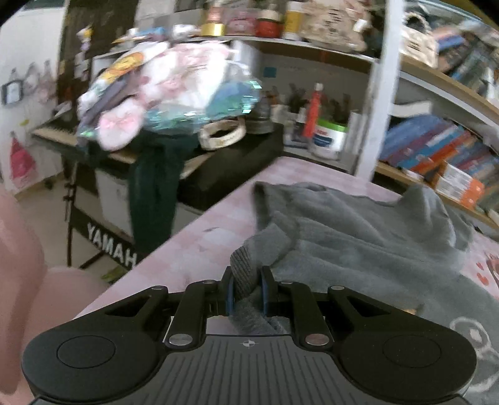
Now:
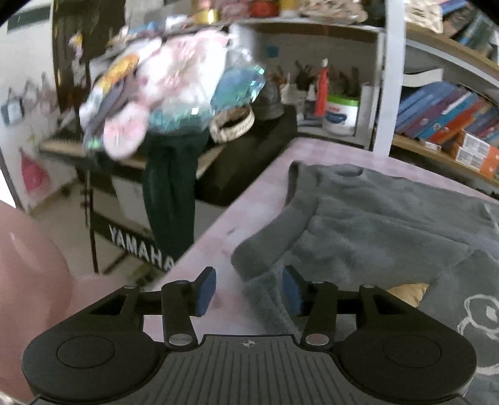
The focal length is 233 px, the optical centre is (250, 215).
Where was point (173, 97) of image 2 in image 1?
[171, 99]
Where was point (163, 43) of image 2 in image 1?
[169, 47]
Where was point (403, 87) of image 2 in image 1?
[391, 117]
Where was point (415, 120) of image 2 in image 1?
[400, 149]
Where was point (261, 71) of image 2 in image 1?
[257, 86]
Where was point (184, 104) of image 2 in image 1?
[180, 106]
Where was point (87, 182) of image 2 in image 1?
[73, 175]
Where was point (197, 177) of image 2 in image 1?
[182, 177]
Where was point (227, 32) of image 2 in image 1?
[230, 46]
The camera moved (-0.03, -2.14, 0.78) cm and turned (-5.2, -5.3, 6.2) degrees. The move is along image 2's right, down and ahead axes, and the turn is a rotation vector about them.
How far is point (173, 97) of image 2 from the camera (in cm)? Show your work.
In image 1: (171, 99)
Lens distortion: too large to triangulate
Depth by eye ~ 31.9 cm
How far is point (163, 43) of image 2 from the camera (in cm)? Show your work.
In image 1: (169, 47)
Lens distortion: too large to triangulate
Depth by eye ~ 32.5 cm
